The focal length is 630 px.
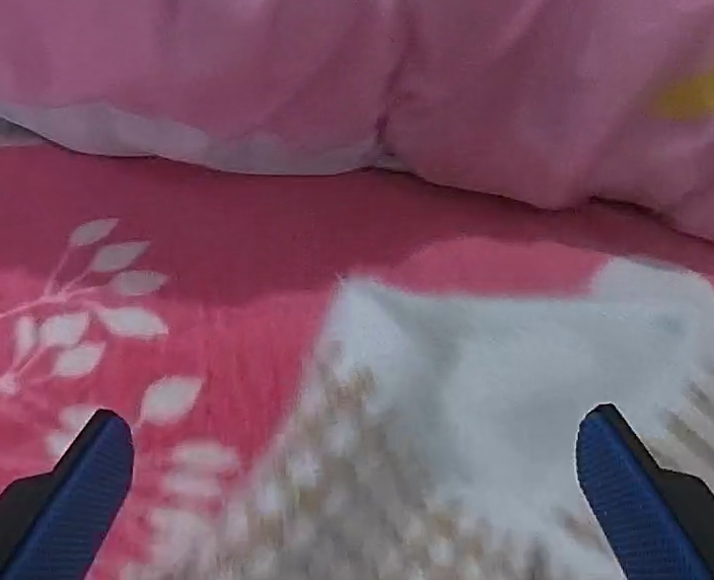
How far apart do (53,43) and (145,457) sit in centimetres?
13.7

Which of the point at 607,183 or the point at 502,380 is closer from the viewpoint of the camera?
the point at 502,380

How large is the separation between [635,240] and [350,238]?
0.157m

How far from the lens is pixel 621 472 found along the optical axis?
97mm

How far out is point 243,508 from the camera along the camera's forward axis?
144mm

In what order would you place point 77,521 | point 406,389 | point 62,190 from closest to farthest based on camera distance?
1. point 77,521
2. point 406,389
3. point 62,190

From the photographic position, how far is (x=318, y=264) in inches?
10.00

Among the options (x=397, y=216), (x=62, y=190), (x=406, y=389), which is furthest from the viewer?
(x=397, y=216)

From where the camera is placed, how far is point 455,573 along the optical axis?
0.170m

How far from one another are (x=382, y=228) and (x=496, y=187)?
5.4cm

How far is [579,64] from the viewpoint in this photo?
0.211m

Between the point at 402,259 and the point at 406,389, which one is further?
the point at 402,259

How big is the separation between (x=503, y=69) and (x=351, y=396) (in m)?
0.135

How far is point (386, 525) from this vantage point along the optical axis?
16.1cm

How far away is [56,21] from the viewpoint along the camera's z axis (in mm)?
148

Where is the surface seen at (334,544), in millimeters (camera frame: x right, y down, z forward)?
(-6, 65, 149)

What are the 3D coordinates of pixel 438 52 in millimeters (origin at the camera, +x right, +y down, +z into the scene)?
(28, -80, 199)

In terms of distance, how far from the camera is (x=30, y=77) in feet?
0.568

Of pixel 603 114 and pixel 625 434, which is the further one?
pixel 603 114

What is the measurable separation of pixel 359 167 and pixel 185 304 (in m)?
0.098

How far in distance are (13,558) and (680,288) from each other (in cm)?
31.9

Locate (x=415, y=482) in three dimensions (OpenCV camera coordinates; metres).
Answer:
(0.016, 0.054, 0.167)

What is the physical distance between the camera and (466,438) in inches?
7.44
